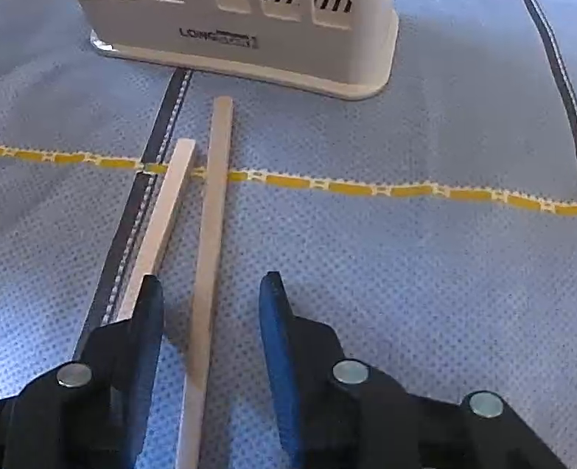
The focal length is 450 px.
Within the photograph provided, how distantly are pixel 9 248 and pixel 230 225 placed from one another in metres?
0.079

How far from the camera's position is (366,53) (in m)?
0.150

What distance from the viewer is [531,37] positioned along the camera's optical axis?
17.5 cm

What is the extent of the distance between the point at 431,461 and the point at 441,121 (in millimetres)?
121

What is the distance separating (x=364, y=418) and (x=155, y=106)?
138 mm

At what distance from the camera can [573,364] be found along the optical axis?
4.52 inches

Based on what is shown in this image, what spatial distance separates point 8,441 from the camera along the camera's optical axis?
5.8 centimetres

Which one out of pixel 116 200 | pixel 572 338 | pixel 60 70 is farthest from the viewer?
pixel 60 70

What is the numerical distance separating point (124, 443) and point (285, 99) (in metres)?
0.133

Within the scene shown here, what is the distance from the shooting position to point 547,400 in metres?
0.111

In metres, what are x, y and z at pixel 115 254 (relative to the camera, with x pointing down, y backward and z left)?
(0.007, -0.138, 0.055)

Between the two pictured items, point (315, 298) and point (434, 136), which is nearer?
point (315, 298)

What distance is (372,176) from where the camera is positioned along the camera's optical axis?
149 millimetres

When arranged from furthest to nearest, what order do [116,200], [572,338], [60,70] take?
[60,70] → [116,200] → [572,338]

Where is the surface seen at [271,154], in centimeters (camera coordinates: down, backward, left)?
(-2.7, -15.3, 0.6)

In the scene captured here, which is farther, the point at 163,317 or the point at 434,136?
the point at 434,136

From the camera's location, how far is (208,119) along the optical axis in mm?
162

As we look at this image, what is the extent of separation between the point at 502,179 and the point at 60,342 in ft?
0.506

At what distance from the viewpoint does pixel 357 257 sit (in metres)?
0.137

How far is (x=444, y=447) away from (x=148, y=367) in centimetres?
6.4

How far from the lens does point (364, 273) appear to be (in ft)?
0.441

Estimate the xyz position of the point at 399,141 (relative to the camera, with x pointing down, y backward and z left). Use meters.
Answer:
(-0.031, -0.155, -0.040)
